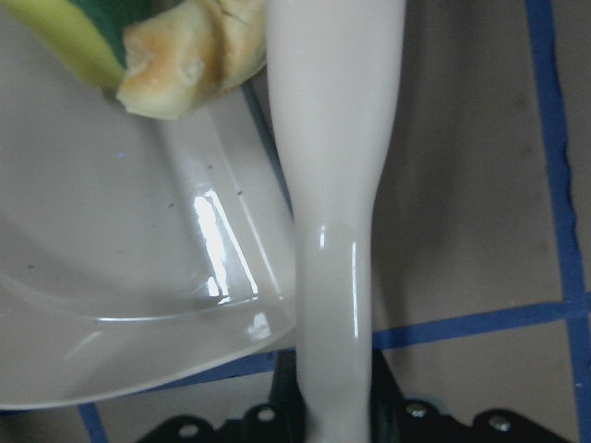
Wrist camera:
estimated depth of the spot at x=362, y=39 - 118 mm
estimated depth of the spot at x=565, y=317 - 185 mm
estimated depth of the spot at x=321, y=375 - 125 mm
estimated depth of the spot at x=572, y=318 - 185 mm
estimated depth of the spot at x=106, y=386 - 197 mm
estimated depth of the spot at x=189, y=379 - 213 mm
